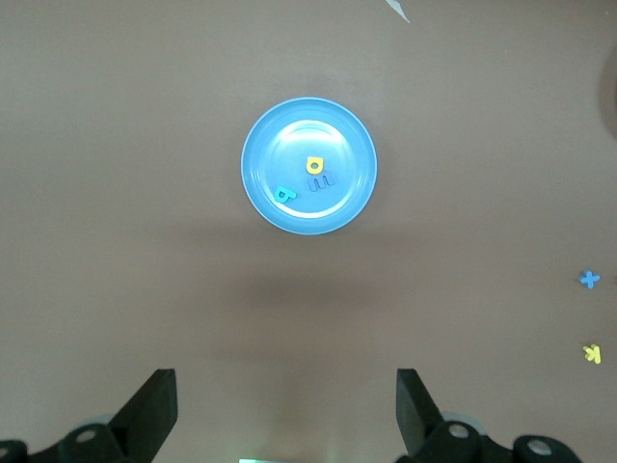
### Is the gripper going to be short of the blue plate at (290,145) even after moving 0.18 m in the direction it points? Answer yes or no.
yes

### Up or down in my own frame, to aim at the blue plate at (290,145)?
up

